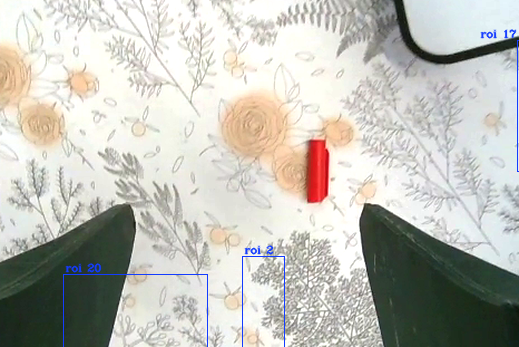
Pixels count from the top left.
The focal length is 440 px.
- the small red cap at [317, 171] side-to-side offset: Right: 4.5 cm.
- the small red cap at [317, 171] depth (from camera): 28.9 cm.
